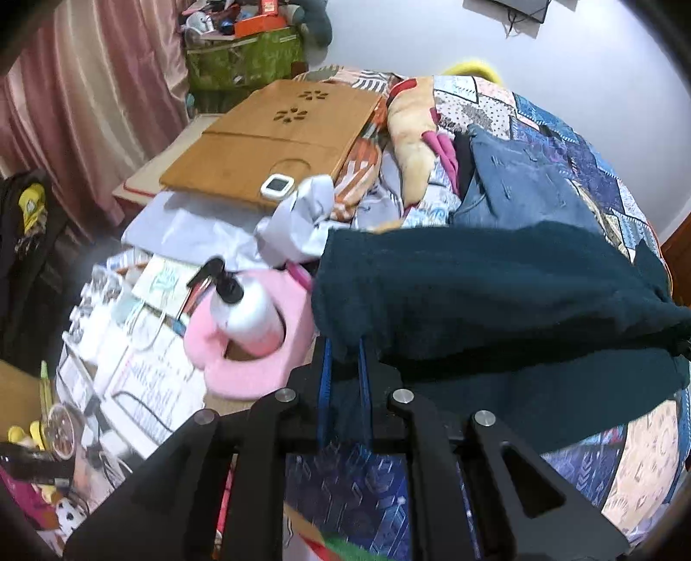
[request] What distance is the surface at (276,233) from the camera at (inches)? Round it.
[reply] 13 inches
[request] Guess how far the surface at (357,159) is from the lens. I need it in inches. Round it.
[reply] 19 inches
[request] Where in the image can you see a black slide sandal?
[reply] not in view
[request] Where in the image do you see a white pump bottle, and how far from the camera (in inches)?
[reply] (246,311), 10 inches
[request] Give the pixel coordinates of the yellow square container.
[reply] not found
